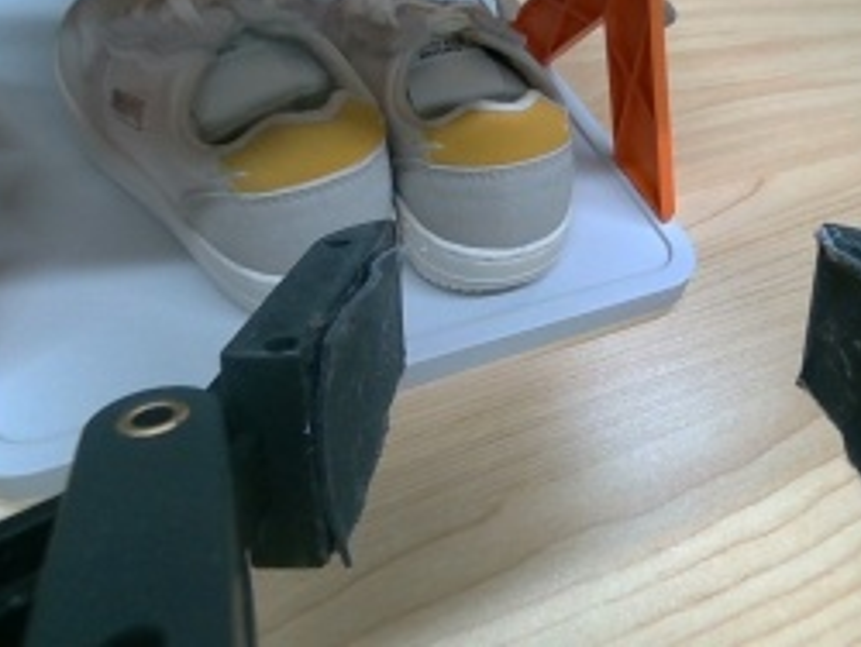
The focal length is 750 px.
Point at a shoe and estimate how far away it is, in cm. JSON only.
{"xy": [222, 104], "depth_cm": 21.5}
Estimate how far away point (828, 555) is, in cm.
22.6
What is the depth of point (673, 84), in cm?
39.3
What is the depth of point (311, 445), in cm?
7.2
